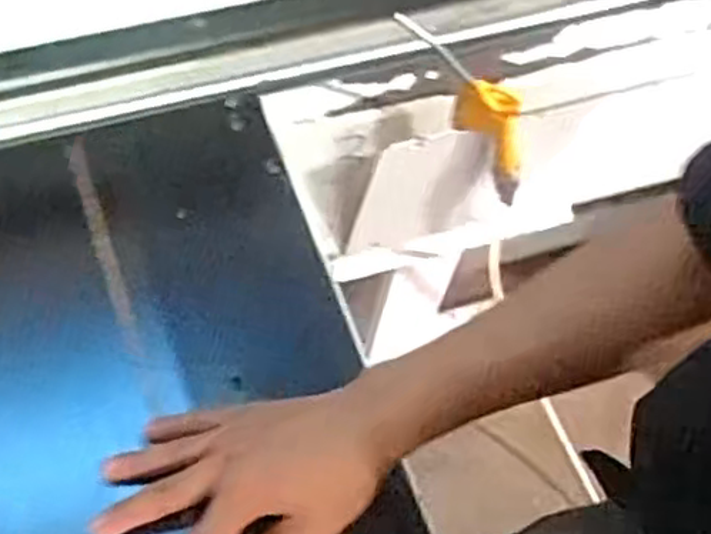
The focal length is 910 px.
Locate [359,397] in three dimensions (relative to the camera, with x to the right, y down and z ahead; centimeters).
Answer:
(0.2, 7.8, 53.7)

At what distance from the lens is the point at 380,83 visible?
30.28 inches

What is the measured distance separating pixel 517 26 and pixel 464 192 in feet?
0.545

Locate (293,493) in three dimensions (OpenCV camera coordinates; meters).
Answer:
(-0.036, 0.132, 0.522)

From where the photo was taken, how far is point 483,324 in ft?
1.762

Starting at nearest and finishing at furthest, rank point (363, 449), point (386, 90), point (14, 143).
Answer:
1. point (363, 449)
2. point (14, 143)
3. point (386, 90)

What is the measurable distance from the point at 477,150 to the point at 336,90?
141mm

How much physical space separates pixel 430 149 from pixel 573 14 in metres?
0.184

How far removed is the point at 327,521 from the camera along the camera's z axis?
0.524 metres

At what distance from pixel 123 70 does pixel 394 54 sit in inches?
9.09

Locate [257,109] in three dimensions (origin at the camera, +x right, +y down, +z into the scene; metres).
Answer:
(-0.079, -0.127, 0.731)

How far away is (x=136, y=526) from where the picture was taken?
0.525 m

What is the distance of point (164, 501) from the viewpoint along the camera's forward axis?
0.527 metres

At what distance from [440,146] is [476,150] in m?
0.043

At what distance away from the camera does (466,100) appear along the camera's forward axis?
752 mm

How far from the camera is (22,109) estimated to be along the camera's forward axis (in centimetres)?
71.2

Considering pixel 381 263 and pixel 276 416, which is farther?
pixel 381 263

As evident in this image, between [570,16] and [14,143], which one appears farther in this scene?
[570,16]

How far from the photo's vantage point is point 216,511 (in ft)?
1.720

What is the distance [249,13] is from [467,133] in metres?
0.233

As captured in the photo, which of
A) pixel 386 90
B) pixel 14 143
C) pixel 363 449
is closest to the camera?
pixel 363 449

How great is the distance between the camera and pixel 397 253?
1.023 metres

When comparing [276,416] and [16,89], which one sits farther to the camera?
[16,89]
